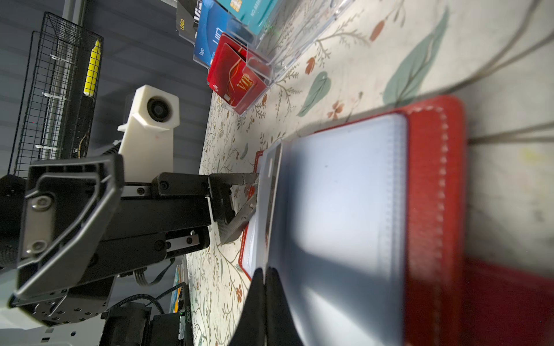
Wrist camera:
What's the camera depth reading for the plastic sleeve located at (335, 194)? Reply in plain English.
8.9 centimeters from the camera.

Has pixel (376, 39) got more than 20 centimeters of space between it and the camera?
No.

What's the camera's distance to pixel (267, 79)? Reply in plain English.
19.2 centimeters or so.

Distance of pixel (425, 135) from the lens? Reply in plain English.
Its depth is about 6.2 centimeters.

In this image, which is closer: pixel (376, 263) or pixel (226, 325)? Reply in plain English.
That's pixel (376, 263).

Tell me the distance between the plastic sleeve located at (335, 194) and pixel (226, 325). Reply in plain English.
Close to 20.5 centimeters.

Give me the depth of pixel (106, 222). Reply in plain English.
It's roughly 8.4 centimeters from the lens.

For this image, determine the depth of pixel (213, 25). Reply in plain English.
The depth is 19.5 centimeters.

